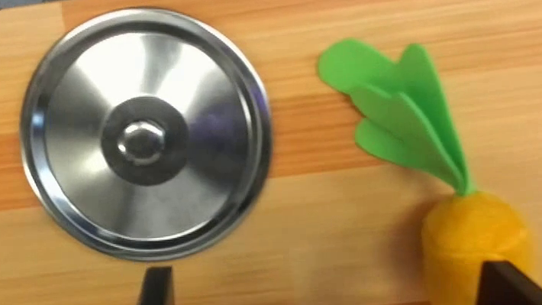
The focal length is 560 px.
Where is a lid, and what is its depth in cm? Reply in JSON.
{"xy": [146, 128], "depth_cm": 22.1}
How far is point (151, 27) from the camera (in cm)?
21.0
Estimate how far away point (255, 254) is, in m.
0.233
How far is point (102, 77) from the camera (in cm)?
21.6
